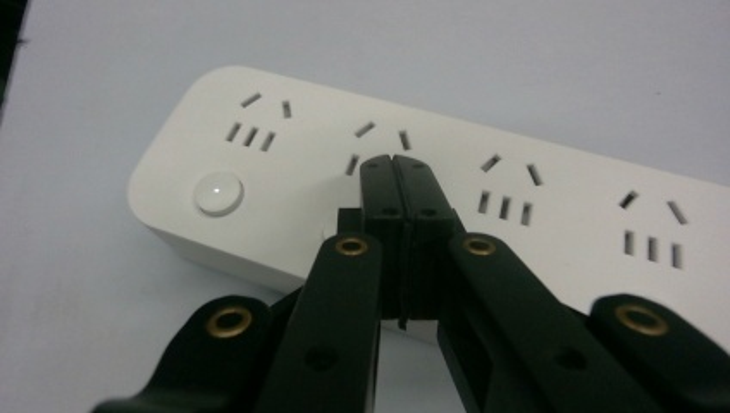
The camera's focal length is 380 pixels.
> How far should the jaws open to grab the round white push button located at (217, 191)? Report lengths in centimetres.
1.6 cm
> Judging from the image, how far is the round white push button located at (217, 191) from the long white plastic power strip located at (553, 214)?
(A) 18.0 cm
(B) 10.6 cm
(B) 10.6 cm
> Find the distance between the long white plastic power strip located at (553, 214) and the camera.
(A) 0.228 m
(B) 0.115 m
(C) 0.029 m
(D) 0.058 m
(B) 0.115 m
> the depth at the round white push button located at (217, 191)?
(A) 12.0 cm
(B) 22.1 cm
(A) 12.0 cm
